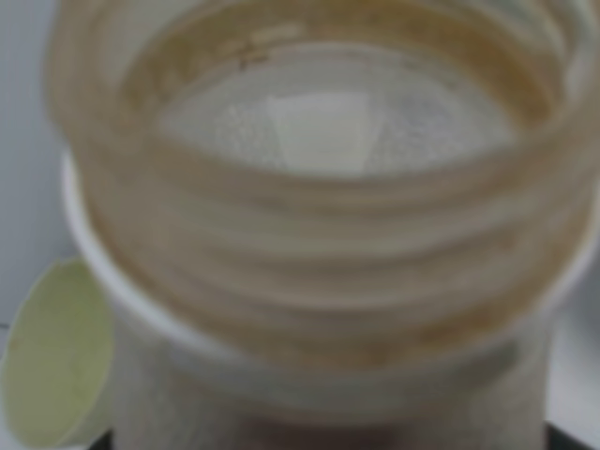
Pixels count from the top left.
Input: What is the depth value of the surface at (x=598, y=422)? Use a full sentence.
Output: The camera sees the surface at (x=598, y=422) at a depth of 22.2 centimeters.
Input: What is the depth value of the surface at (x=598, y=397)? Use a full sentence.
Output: The camera sees the surface at (x=598, y=397) at a depth of 22.5 centimeters.
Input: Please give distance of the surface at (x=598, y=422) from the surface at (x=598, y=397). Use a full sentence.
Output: The real-world distance between the surface at (x=598, y=422) and the surface at (x=598, y=397) is approximately 1.0 centimeters.
